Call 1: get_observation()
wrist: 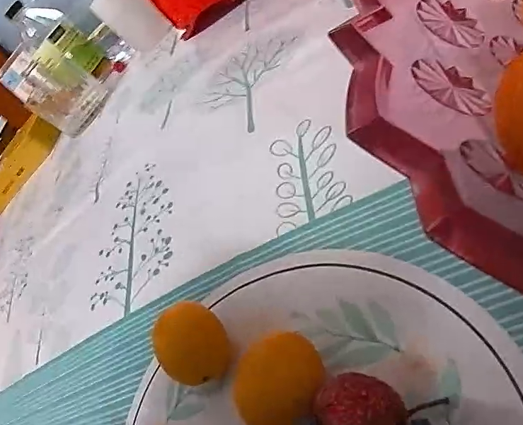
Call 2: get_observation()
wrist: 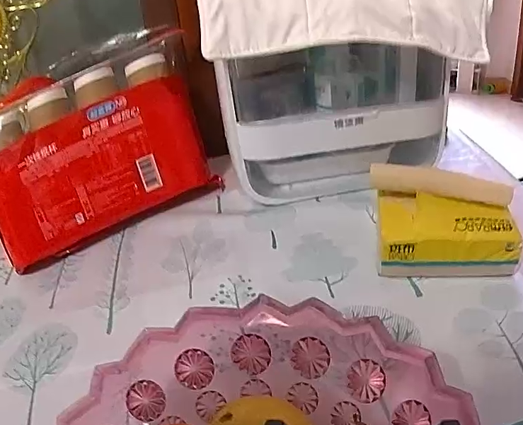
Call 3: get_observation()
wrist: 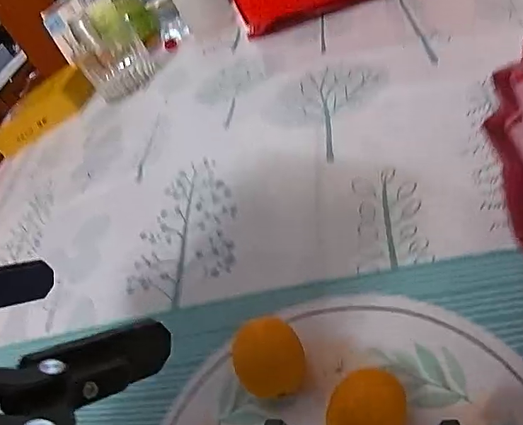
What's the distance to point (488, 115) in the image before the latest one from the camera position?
The range from the camera to point (488, 115) in the image before the latest one is 247.1 centimetres.

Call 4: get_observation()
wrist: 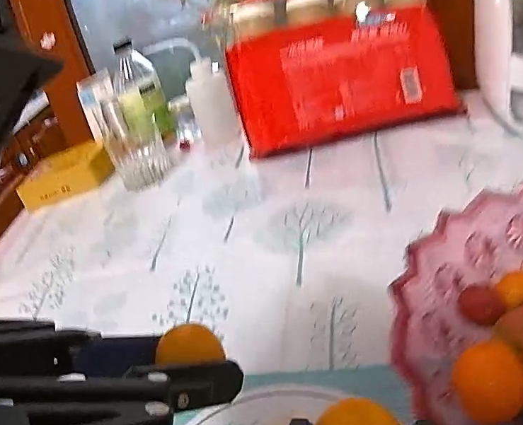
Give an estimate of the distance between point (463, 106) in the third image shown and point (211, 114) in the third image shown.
The distance from point (463, 106) in the third image shown to point (211, 114) in the third image shown is 20.7 centimetres.

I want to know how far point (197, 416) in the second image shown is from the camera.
Along the camera's viewing axis, point (197, 416) in the second image shown is 28.1 centimetres out.

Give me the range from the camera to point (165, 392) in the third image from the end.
From where the picture was taken, point (165, 392) in the third image from the end is about 28.3 centimetres away.

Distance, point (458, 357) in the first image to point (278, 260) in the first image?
The vector from point (458, 357) in the first image to point (278, 260) in the first image has a length of 9.2 centimetres.

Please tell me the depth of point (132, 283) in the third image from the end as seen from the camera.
Looking through the camera, point (132, 283) in the third image from the end is about 45.5 centimetres away.

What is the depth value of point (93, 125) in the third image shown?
From where the picture was taken, point (93, 125) in the third image shown is about 50.0 centimetres away.

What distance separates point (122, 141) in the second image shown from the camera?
Relative to the camera, point (122, 141) in the second image shown sits at a depth of 50.7 centimetres.

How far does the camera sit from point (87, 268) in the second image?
Measured from the camera, point (87, 268) in the second image is 49.5 centimetres away.

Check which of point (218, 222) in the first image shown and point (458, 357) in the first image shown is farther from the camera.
Depth comparison of point (218, 222) in the first image shown and point (458, 357) in the first image shown: the farther is point (218, 222) in the first image shown.

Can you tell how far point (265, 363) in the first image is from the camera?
The depth of point (265, 363) in the first image is 13.5 centimetres.

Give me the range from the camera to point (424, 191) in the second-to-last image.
As far as I can tell, point (424, 191) in the second-to-last image is 22.4 centimetres from the camera.

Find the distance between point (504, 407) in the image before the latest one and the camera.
Point (504, 407) in the image before the latest one is at a depth of 13.7 centimetres.

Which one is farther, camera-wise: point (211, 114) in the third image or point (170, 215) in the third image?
Between point (211, 114) in the third image and point (170, 215) in the third image, the one lying at greater depth is point (211, 114) in the third image.

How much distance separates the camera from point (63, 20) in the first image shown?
Relative to the camera, point (63, 20) in the first image shown sits at a depth of 54.4 centimetres.

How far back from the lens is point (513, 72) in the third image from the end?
Seen from the camera, point (513, 72) in the third image from the end lies at a depth of 267.4 centimetres.

